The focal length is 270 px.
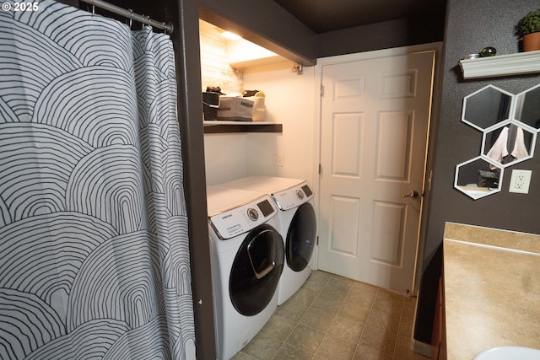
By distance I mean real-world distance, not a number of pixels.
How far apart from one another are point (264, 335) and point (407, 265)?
132 centimetres

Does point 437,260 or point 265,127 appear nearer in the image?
point 437,260

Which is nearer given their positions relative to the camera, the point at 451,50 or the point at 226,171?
the point at 451,50

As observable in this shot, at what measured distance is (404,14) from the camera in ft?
6.36

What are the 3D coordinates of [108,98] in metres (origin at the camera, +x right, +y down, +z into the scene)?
(-0.57, -0.29, 0.94)

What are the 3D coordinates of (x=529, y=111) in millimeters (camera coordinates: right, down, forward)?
(1192, -314, 1221)

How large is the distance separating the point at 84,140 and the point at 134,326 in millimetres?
783

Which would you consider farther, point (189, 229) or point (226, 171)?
point (226, 171)

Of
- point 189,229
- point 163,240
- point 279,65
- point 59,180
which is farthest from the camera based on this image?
point 279,65

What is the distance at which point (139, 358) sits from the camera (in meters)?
1.17

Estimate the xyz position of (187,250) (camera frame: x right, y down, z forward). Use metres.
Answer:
(-0.40, 0.34, 1.29)

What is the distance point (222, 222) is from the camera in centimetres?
146

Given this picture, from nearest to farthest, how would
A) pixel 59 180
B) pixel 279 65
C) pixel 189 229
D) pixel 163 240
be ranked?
pixel 59 180 < pixel 163 240 < pixel 189 229 < pixel 279 65

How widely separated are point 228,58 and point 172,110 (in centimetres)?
148

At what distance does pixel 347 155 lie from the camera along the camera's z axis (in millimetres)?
2371

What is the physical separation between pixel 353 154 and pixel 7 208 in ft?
7.21

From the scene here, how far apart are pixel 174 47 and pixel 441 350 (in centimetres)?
160

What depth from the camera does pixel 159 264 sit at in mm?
1176

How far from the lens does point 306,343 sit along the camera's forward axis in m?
1.80

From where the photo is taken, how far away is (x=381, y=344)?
5.84ft

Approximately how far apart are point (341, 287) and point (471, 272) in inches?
56.4

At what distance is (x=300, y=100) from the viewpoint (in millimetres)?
2465

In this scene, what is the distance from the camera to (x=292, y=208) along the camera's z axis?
2.03m
